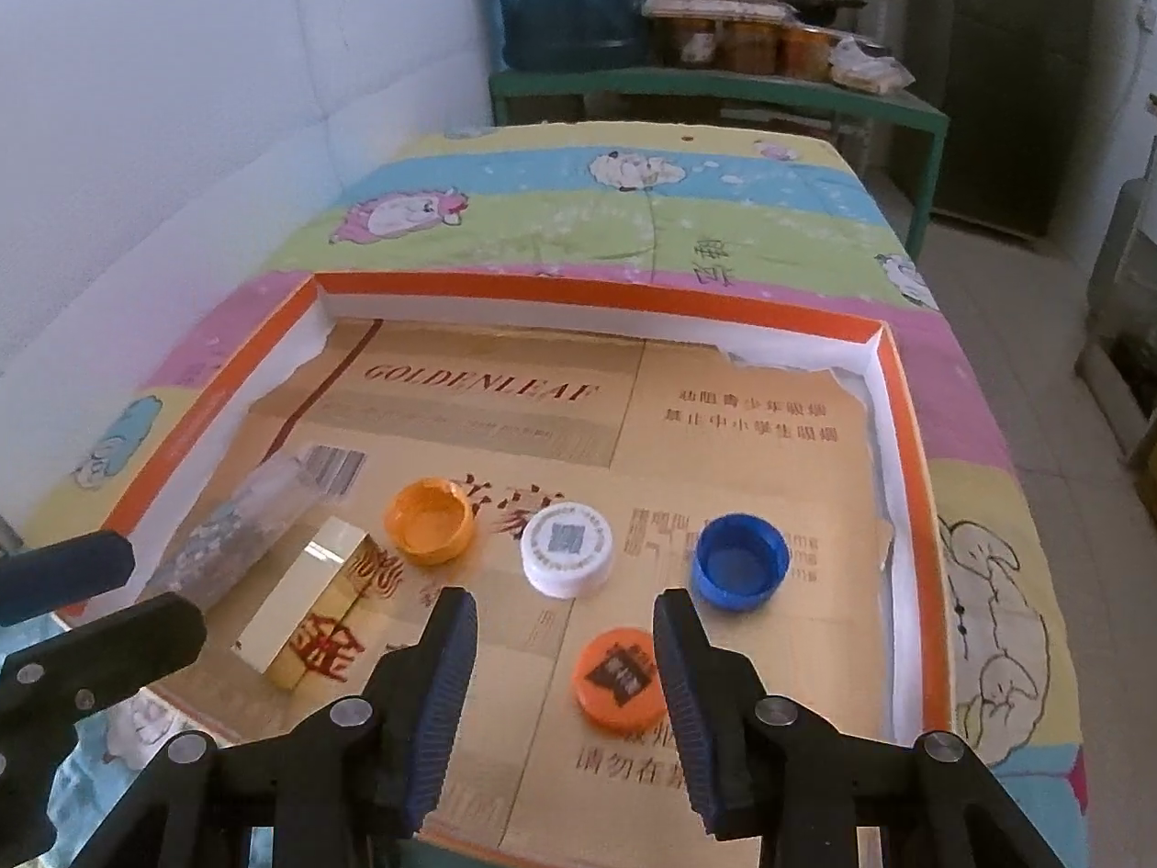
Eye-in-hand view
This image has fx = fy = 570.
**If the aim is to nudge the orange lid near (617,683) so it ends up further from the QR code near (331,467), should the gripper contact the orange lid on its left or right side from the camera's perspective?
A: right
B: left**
B

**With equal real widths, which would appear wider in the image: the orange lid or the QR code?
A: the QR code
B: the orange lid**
B

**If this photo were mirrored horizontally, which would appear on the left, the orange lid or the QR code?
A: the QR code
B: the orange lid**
B

